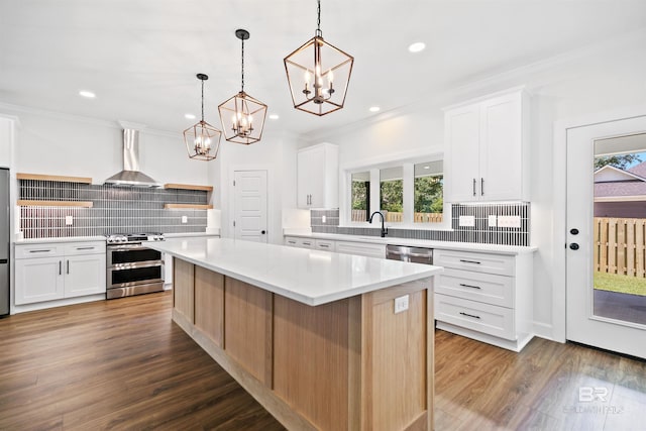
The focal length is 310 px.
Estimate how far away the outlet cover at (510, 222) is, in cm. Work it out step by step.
Endpoints: (497, 221), (520, 221)
Real span: about 24.8 cm
Span in the image = 520 - 497 = 23 px
Depth = focal length * real span / span in the image = 310 * 24.8 / 23 = 334.3 cm
